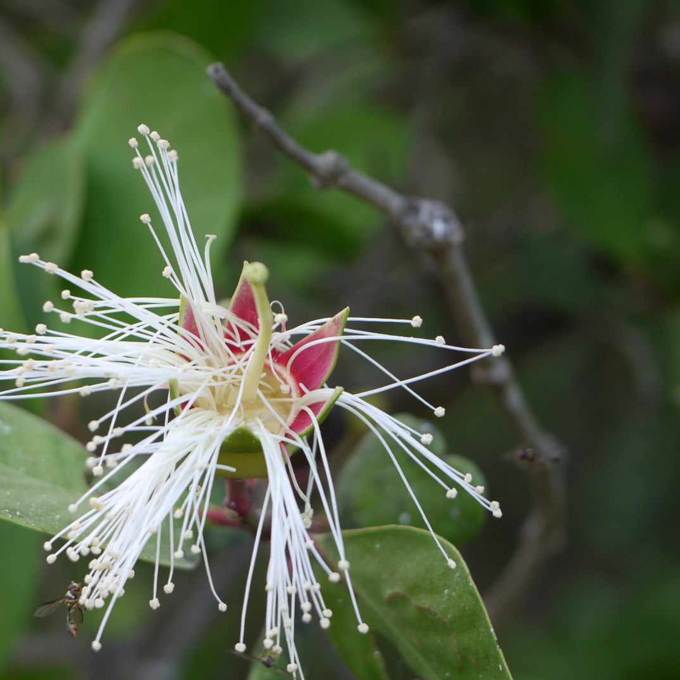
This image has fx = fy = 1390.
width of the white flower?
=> ~6.7 centimeters.
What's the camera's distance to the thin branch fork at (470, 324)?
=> ~19.7 centimeters.
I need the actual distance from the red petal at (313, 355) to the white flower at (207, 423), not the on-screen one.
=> ~1.7 centimeters.
